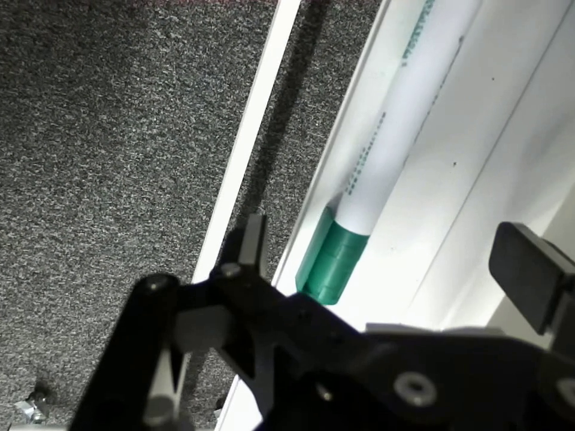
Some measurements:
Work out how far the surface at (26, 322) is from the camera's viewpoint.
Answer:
~86.5 centimetres
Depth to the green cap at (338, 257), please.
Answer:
~16.5 centimetres
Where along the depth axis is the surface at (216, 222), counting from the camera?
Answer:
~66.7 centimetres
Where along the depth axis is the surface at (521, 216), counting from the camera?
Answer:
~17.5 centimetres
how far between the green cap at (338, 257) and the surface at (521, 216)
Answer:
~8.0 centimetres
